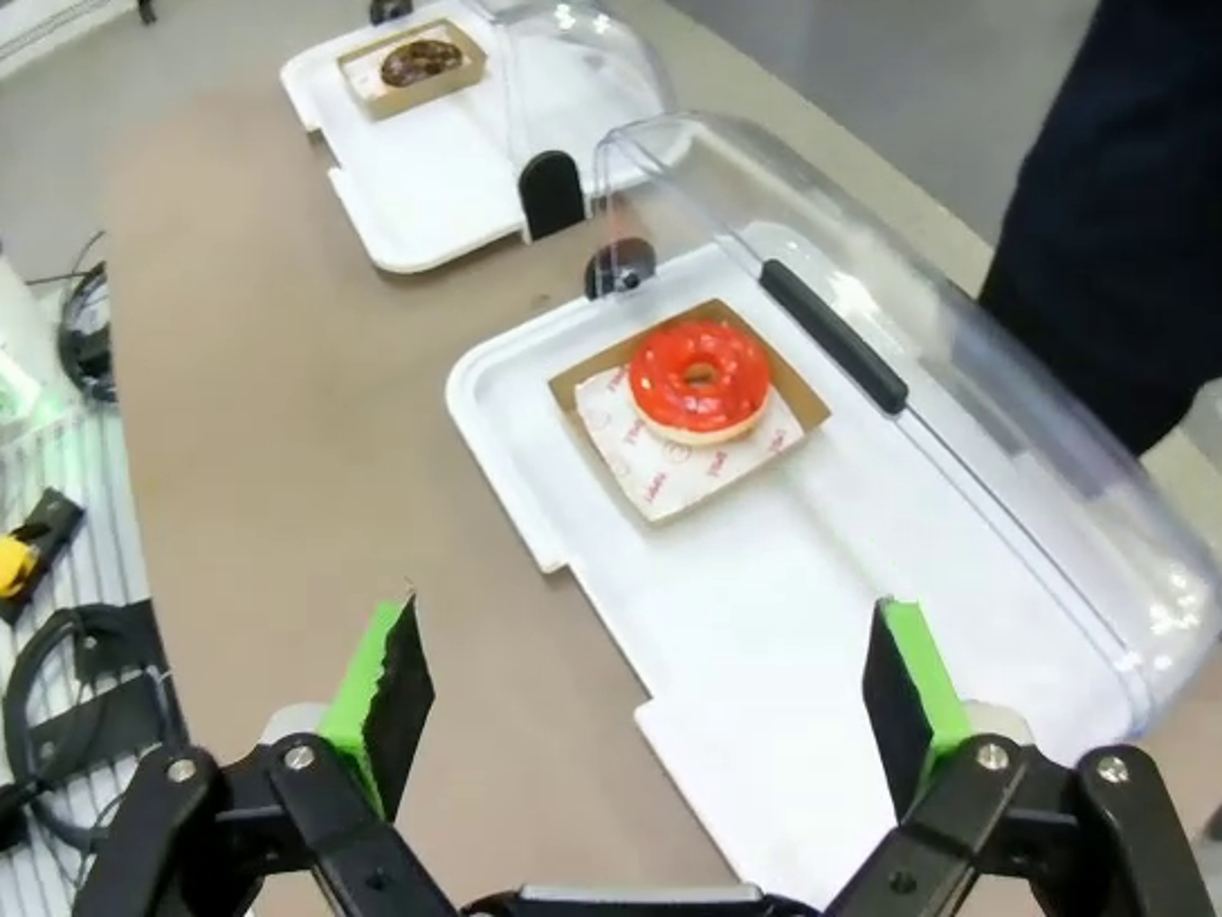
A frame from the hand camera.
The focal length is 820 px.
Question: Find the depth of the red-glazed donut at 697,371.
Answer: Approximately 538 millimeters.

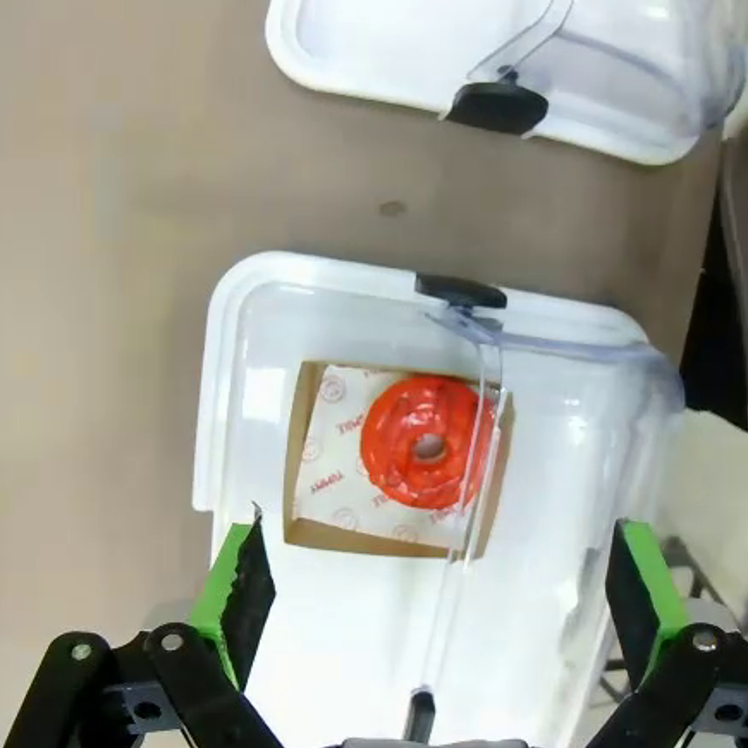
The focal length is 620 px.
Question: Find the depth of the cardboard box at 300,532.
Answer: Approximately 418 millimeters.

